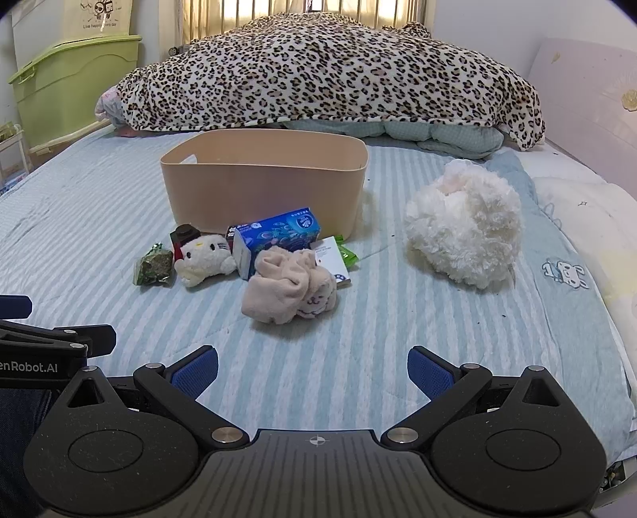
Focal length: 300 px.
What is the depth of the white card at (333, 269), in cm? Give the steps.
Real size: about 6.1 cm
Endpoints: (321, 239), (341, 287)
Apparent size = sqrt((341 - 321)^2 + (287 - 239)^2) = 52 px
Distance from the camera = focal length * real size / apparent size = 300 * 6.1 / 52 = 35.2 cm
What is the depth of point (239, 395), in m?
0.245
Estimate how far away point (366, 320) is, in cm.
31.2
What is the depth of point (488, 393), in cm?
7.8
